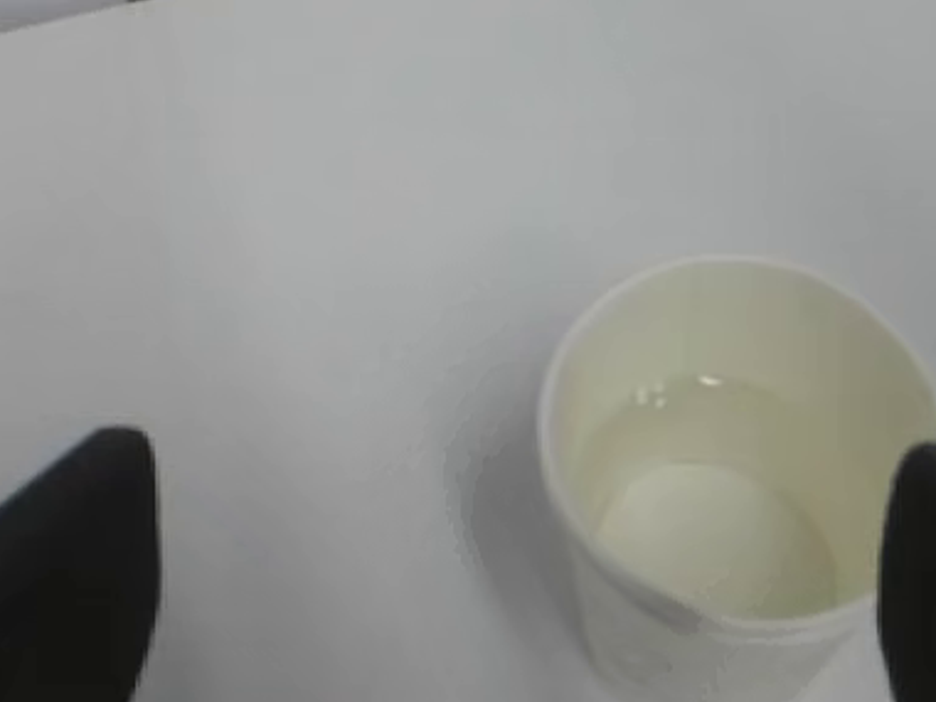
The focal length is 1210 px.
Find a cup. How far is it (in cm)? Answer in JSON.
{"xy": [737, 486], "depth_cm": 29.0}
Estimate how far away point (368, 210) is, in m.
0.361
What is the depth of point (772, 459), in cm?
27.5
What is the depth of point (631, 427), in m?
0.271
